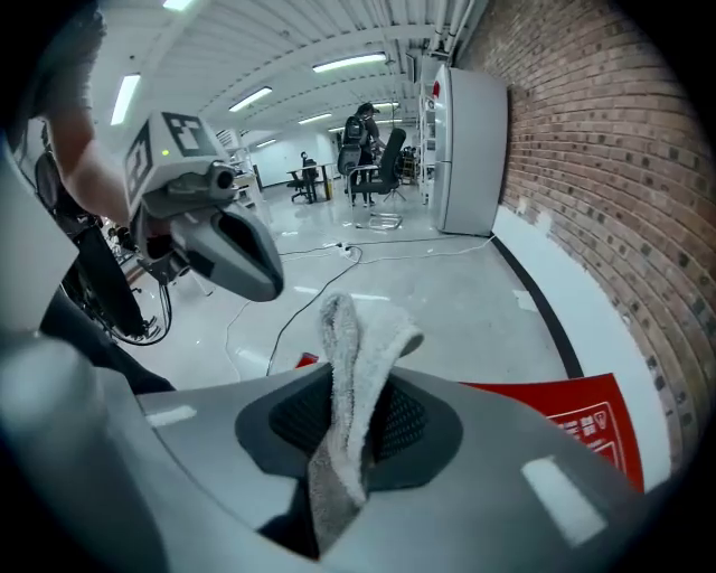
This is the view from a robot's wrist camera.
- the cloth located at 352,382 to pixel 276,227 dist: 101.7 inches
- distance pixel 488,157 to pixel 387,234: 46.1 inches
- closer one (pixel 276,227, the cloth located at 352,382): The cloth located at 352,382
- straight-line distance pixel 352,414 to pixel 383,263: 47.1 inches
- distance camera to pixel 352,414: 2.9 inches
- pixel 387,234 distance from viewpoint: 65.2 inches
